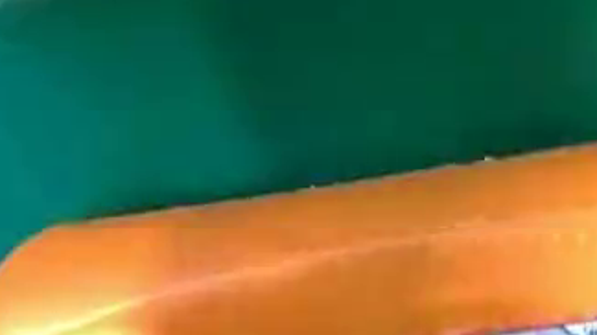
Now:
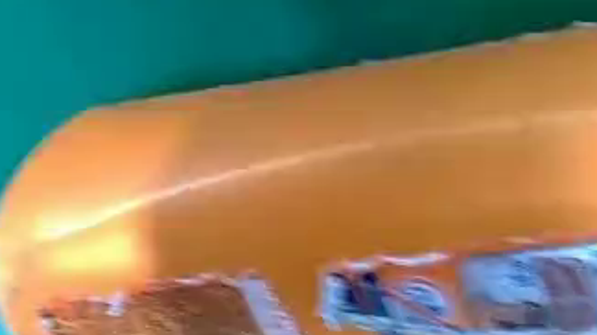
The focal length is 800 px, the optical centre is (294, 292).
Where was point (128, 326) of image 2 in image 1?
out of view
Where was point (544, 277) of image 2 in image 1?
out of view
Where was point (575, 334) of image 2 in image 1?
out of view
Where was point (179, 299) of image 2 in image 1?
out of view
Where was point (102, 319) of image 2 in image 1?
out of view
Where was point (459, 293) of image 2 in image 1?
out of view
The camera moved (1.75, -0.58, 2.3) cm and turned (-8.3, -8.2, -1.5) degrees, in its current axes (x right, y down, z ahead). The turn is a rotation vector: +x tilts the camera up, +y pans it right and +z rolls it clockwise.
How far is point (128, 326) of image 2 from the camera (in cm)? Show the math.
In image 1: out of view, so can't triangulate
Estimated depth ≈ 19.0 cm
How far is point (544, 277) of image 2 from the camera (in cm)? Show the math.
In image 1: out of view, so can't triangulate
Estimated depth ≈ 14.3 cm
